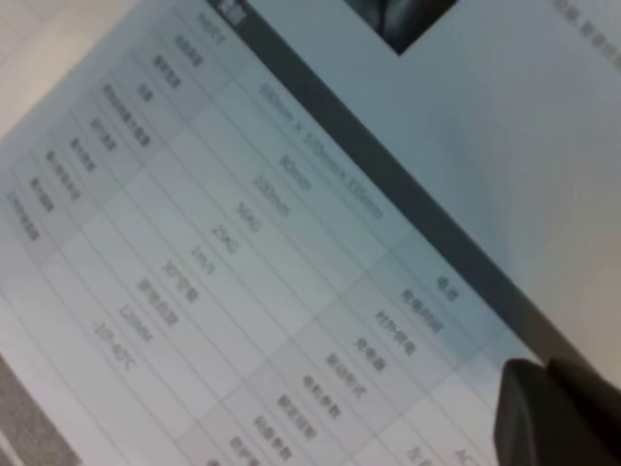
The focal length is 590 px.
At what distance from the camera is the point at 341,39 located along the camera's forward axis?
5.93 inches

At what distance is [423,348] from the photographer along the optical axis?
14.3 cm

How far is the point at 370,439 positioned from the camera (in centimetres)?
14.5

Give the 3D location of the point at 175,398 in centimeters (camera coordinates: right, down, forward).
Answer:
(-3.5, 4.0, 15.5)

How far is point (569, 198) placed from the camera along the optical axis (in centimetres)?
13.9

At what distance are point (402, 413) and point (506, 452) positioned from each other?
0.04 metres

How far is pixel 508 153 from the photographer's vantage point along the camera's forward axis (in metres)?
0.14

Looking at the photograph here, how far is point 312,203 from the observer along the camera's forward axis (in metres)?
0.15

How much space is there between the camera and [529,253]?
14.0cm

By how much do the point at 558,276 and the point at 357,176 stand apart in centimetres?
5.3

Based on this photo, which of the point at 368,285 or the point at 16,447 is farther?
the point at 16,447

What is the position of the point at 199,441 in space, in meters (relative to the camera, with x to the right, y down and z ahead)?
(-0.028, 0.051, 0.153)

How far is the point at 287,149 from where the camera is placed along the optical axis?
0.15 metres

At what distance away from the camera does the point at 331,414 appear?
14.7 cm

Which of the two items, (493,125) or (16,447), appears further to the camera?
(16,447)

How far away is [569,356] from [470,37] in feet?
0.26

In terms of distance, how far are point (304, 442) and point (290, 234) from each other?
0.05m

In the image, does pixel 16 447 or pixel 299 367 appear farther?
pixel 16 447

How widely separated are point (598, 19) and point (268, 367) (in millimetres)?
116

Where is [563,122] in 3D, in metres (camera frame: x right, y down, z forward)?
(0.060, -0.029, 0.140)

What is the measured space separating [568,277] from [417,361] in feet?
0.13
